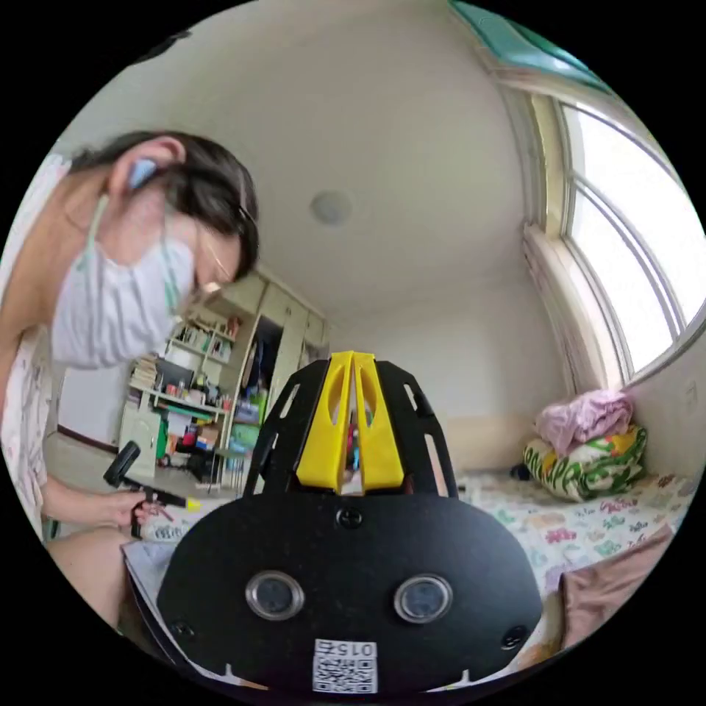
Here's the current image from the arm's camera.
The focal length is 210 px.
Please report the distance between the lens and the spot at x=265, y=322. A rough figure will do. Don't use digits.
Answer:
Nine feet
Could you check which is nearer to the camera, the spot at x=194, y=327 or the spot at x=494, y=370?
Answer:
The spot at x=494, y=370
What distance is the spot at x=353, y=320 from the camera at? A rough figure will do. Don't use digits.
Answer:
Twelve feet
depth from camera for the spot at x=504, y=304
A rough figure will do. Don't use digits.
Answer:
Seven feet
